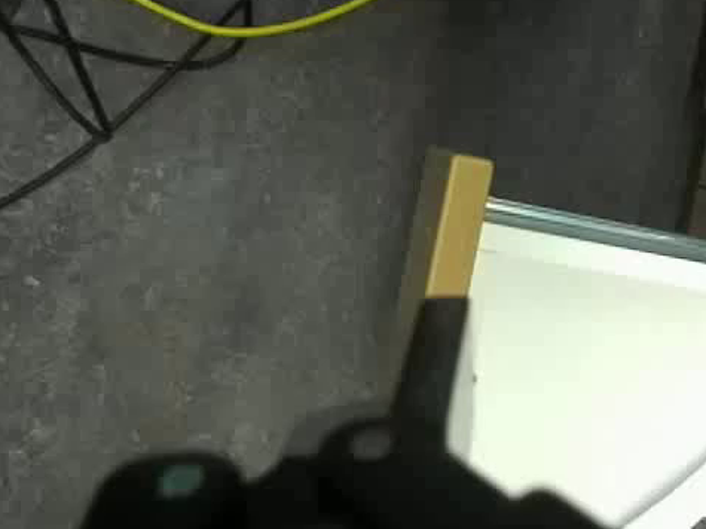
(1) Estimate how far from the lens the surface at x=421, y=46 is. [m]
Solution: 1.27
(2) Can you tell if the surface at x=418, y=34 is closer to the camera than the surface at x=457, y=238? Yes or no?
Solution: no
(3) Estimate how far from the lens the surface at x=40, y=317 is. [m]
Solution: 1.32
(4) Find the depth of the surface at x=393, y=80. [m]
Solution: 1.27
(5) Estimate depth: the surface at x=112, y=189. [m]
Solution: 1.30
